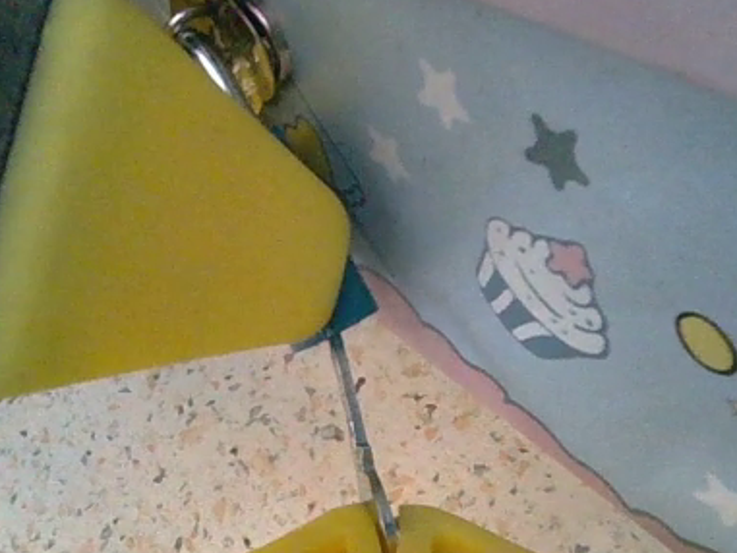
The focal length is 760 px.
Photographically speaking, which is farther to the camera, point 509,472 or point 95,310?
point 509,472

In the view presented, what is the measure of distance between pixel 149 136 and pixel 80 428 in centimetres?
15.2

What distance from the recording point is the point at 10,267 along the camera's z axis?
0.06m

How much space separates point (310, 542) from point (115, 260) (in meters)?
0.04

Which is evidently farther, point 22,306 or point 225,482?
point 225,482

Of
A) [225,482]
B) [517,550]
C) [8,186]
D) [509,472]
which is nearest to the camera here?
[8,186]

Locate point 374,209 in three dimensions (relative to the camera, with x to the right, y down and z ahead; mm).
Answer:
(1, -9, 98)

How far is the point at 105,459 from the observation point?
0.18m

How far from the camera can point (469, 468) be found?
0.15 meters

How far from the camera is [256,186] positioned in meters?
0.07

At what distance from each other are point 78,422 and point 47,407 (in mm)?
13

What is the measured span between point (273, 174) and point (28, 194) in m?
0.02

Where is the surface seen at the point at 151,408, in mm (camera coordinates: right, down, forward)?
(-53, 32, 187)

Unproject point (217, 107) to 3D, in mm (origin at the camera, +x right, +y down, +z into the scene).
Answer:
(-13, -15, 66)

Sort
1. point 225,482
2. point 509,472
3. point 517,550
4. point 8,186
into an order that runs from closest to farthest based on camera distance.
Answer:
point 8,186 < point 517,550 < point 509,472 < point 225,482

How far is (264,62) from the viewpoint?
0.303ft

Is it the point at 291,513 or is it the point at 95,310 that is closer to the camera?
the point at 95,310

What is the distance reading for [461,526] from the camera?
84 millimetres

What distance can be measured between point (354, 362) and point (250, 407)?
0.089 ft

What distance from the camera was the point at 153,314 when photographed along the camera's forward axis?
0.07 m

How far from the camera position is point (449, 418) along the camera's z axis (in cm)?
15.4

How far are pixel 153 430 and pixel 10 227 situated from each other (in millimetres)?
137

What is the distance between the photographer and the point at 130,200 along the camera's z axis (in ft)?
0.20
